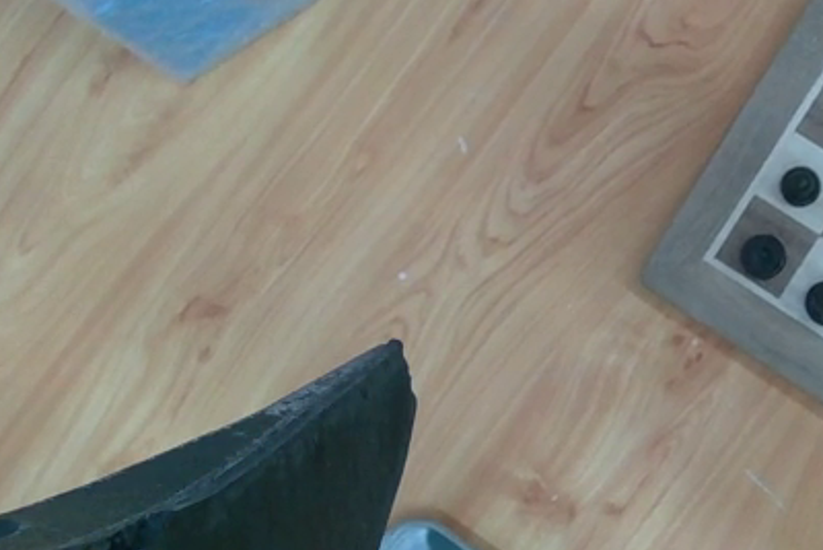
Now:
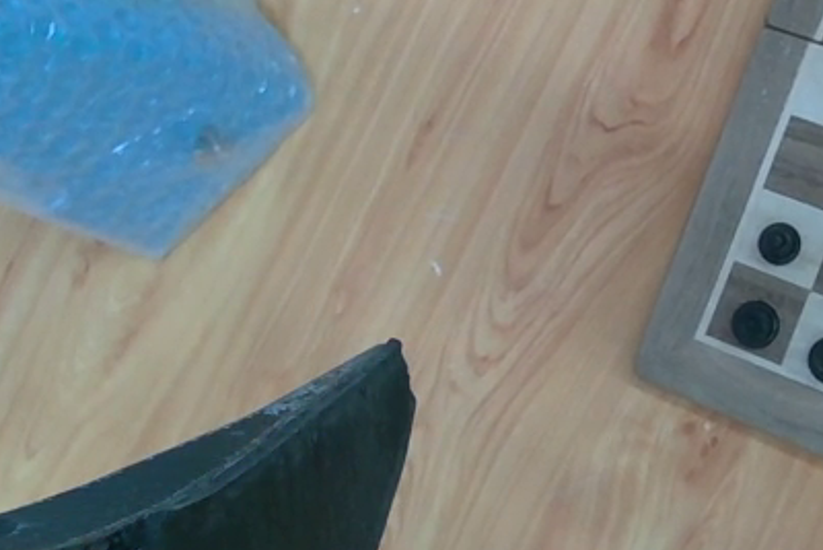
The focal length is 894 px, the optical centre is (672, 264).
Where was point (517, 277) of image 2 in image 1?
[539, 169]
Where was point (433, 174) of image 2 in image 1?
[474, 53]
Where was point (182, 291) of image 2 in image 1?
[203, 118]
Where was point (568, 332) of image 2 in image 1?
[580, 231]
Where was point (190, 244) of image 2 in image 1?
[218, 73]
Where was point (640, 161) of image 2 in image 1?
[679, 82]
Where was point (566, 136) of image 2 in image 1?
[612, 43]
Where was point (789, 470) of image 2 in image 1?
[762, 396]
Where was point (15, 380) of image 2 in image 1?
[18, 173]
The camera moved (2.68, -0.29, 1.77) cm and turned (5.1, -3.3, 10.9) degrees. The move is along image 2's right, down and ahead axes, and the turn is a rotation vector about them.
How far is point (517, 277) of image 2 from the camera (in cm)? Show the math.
Match in image 1: (539, 169)
Lens distortion: small
With the camera's turn undone = (539, 169) rotated by (-5.1, 3.3, -10.9) degrees = (584, 271)
Parallax in x = 584 - 517 = 67 px
Pixels from centre = 584 - 672 = -88 px
Depth = (focal length * move right - pixels from centre * move ahead) / parallax = (894 * 2.68 - (-88) * 1.77) / 67 = (2395.92 - (-155.76)) / 67 = 2551.68 / 67 = 38.1 cm
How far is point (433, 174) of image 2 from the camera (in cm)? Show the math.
Match in image 1: (474, 53)
Lens distortion: small
With the camera's turn undone = (474, 53) rotated by (-5.1, 3.3, -10.9) degrees = (502, 172)
Parallax in x = 502 - 433 = 69 px
Pixels from centre = 502 - 672 = -170 px
Depth = (focal length * move right - pixels from centre * move ahead) / parallax = (894 * 2.68 - (-170) * 1.77) / 69 = (2395.92 - (-300.9)) / 69 = 2696.82 / 69 = 39.1 cm
